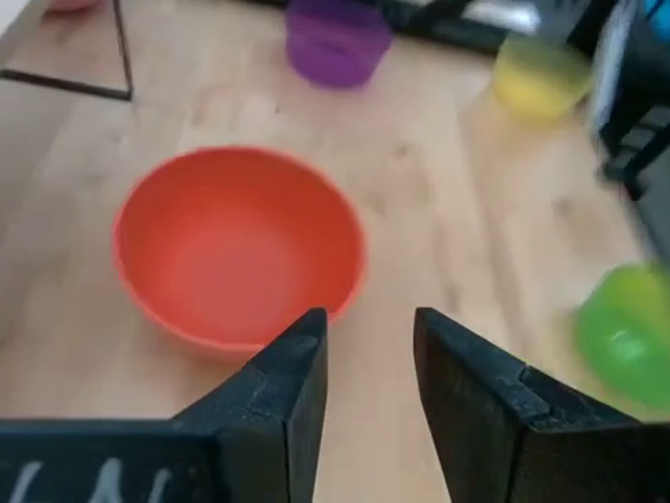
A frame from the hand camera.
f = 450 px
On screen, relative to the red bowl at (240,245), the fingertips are lower.
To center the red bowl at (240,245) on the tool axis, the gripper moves 7.9 centimeters to the left and 5.0 centimeters down.
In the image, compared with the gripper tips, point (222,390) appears lower.
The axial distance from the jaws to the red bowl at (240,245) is 21.5 centimeters.
